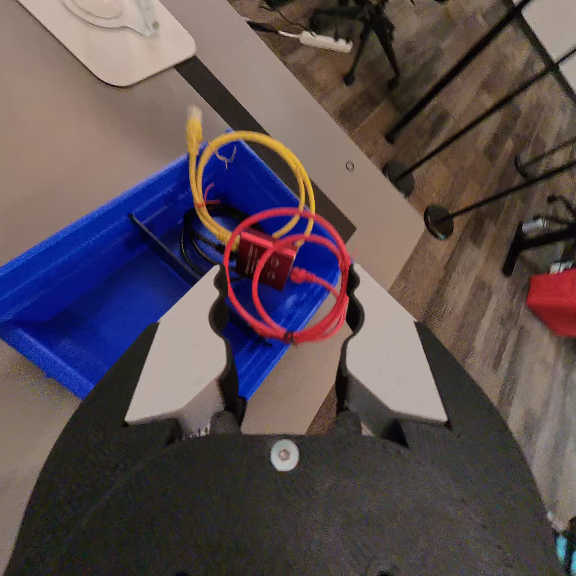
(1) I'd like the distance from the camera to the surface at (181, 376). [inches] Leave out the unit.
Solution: 2.7
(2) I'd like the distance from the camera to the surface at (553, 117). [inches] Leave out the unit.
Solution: 102.2
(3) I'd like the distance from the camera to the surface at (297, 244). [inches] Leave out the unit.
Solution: 11.4
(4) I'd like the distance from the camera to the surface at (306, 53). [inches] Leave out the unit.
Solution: 56.6
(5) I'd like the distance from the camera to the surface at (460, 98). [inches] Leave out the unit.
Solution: 78.2
